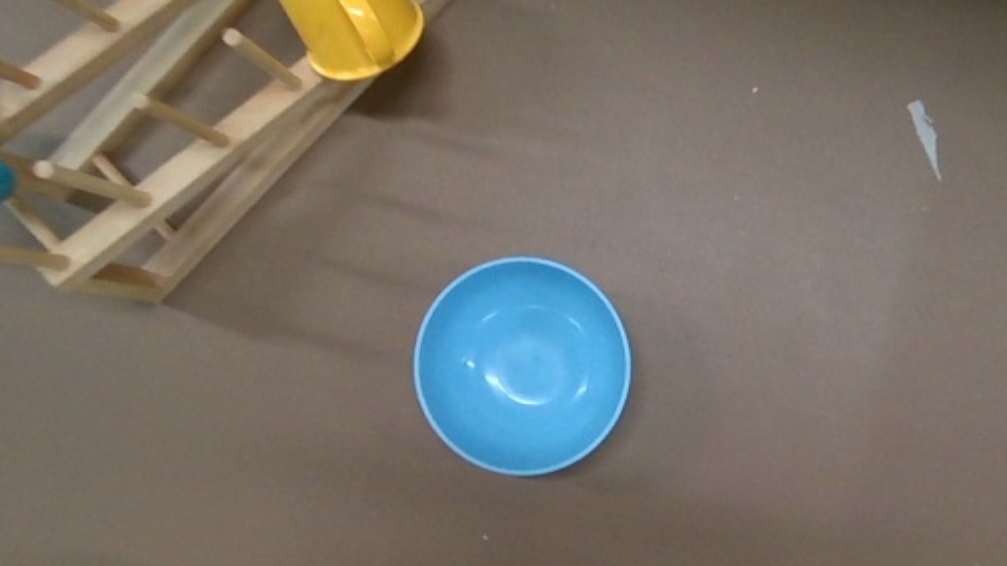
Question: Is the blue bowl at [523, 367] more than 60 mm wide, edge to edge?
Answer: yes

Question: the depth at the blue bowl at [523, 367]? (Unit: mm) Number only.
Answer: 520

